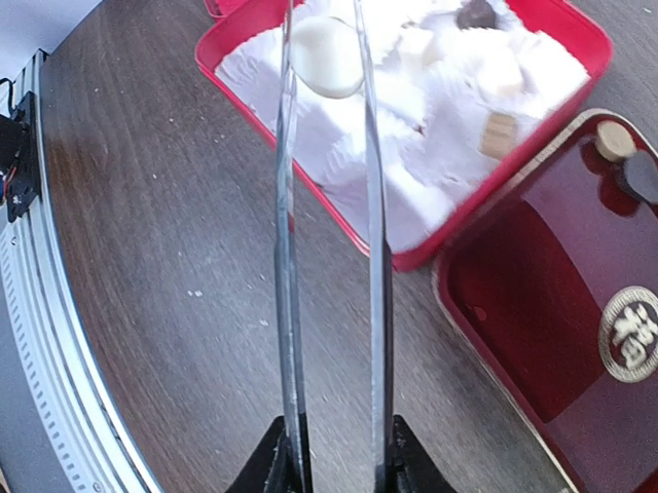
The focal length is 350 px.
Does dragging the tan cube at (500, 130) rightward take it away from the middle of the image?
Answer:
Yes
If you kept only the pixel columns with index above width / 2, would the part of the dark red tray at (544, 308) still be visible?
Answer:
Yes
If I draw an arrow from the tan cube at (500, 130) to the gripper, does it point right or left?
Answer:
Left
